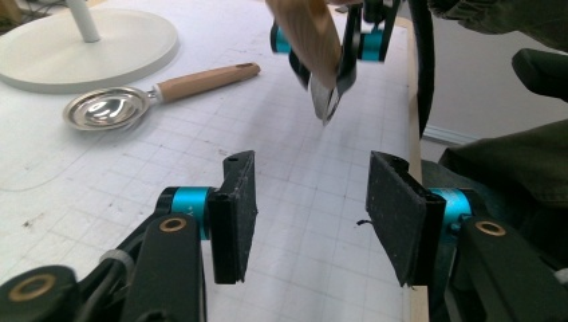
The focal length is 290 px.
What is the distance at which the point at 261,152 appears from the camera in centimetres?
26.1

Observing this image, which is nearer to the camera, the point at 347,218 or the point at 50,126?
the point at 347,218

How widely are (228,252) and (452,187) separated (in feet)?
1.021

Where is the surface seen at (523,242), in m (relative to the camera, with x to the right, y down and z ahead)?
(0.051, 0.018, 0.061)

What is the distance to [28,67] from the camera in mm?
311

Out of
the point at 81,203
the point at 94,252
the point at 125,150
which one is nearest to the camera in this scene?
the point at 94,252

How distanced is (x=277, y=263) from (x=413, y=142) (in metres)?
0.182

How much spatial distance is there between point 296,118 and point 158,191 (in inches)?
5.81

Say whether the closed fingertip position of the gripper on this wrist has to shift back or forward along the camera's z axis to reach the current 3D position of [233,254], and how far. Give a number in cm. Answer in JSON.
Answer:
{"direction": "back", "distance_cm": 3.4}

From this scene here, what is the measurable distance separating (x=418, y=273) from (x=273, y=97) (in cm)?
26.7

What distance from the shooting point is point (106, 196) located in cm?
21.7

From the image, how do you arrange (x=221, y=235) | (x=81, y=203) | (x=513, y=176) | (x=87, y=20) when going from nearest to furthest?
(x=221, y=235) < (x=81, y=203) < (x=513, y=176) < (x=87, y=20)

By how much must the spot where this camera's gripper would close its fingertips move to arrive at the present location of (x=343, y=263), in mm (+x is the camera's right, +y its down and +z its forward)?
(30, 63, 81)

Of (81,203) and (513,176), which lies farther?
(513,176)

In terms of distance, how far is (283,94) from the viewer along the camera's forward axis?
12.80 inches

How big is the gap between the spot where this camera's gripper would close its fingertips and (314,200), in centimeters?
11.9

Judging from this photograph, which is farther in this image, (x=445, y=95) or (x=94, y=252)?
(x=445, y=95)

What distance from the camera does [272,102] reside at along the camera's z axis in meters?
0.313

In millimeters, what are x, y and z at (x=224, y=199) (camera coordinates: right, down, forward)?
(-15, 10, 76)

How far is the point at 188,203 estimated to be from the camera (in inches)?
3.07

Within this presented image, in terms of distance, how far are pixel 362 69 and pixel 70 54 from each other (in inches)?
13.93

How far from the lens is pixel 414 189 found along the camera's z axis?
0.078 m

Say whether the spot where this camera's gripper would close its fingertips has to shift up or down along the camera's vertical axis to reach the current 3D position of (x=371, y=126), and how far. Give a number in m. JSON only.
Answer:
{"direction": "up", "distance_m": 0.040}

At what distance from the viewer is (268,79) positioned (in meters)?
0.344

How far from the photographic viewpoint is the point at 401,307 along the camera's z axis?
176 millimetres

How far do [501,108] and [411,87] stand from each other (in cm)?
77.2

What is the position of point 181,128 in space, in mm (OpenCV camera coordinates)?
(-96, -30, 275)
